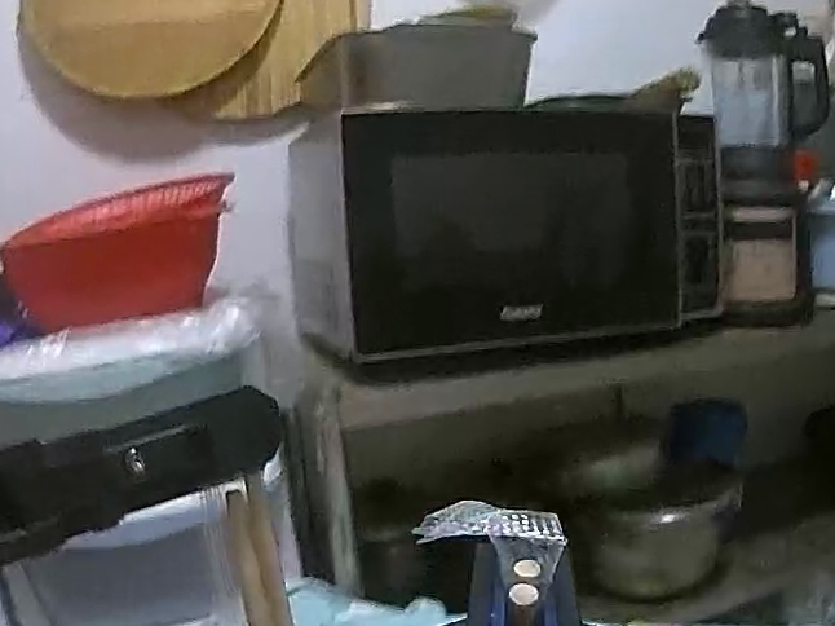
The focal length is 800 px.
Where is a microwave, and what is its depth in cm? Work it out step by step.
Pixel: (445, 236)
Edge pixels: (501, 109), (510, 350)
Apparent size = sqrt((510 - 501)**2 + (350 - 109)**2) = 241 px
True size ~ 25.8 cm
Depth = focal length * true size / apparent size = 800 * 25.8 / 241 = 85.6 cm
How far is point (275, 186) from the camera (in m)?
1.073
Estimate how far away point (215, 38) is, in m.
0.958
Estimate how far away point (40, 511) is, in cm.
11.0
